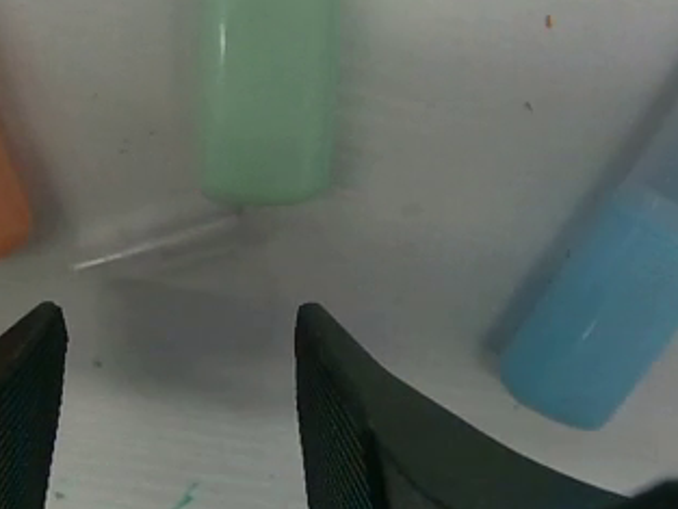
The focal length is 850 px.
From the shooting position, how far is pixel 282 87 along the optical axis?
0.135 m

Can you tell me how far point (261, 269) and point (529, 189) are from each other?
0.172 ft

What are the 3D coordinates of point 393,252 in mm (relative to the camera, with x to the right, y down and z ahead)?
(10, -1, 166)

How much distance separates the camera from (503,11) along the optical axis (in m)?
0.150

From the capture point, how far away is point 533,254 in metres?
0.169

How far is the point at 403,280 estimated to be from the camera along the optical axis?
0.553 feet

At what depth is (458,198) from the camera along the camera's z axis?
16.3cm

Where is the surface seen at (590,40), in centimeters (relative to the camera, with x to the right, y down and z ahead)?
(4.3, -3.8, 15.3)

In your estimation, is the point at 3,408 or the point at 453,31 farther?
the point at 453,31

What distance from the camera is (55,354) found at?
0.462ft

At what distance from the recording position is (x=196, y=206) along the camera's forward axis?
6.20 inches

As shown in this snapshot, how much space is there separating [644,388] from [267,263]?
83 mm

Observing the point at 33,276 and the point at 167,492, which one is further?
the point at 167,492

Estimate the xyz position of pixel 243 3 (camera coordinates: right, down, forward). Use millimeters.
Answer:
(-15, -38, 127)

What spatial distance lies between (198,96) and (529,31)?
0.059 meters

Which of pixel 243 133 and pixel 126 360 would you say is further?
pixel 126 360

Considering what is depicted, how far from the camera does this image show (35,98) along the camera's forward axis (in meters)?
0.145

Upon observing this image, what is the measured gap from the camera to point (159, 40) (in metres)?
0.144

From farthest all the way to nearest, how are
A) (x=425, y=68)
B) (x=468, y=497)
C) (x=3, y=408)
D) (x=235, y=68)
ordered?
1. (x=425, y=68)
2. (x=235, y=68)
3. (x=3, y=408)
4. (x=468, y=497)

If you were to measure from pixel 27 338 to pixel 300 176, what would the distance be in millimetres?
51

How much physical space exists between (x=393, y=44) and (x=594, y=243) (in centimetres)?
5.0

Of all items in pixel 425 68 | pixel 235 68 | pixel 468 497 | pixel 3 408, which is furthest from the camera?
pixel 425 68

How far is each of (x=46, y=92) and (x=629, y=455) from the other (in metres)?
0.142
